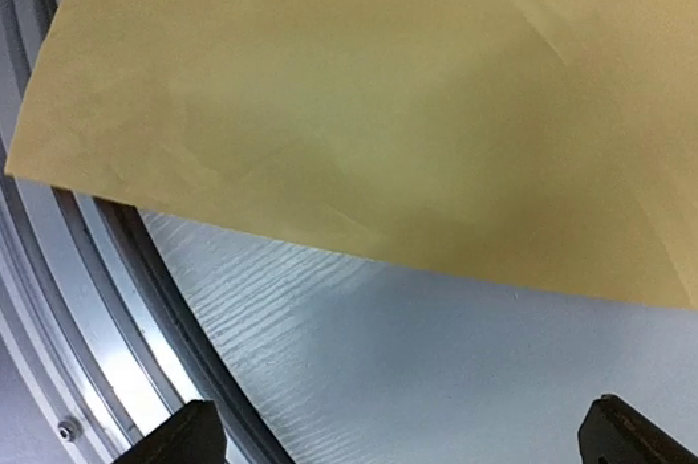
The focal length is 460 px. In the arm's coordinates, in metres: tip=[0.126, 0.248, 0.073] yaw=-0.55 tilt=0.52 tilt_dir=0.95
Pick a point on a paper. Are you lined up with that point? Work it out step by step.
Paper: at (572, 96)
Going straight down, the gripper lands at: (398, 342)
Gap right in the image: about 0.073 m
Gap up in the image: about 0.099 m
Image right, in the arm's axes = (cos(yaw), sin(yaw)) = (cos(-0.55), sin(-0.55)) = (0.853, -0.523)
Image up, in the arm's axes = (-sin(yaw), cos(yaw)) = (0.523, 0.853)
Move = gap right * image right + gap up * image up = 0.073 * (0.853, -0.523) + 0.099 * (0.523, 0.853) = (0.114, 0.046) m
Goal = tip + move = (0.126, 0.248) + (0.114, 0.046) = (0.240, 0.294) m
Length of the move = sqrt(0.114^2 + 0.046^2) = 0.123 m
Lined up (within 0.02 m)? 0.123 >= 0.02, so no
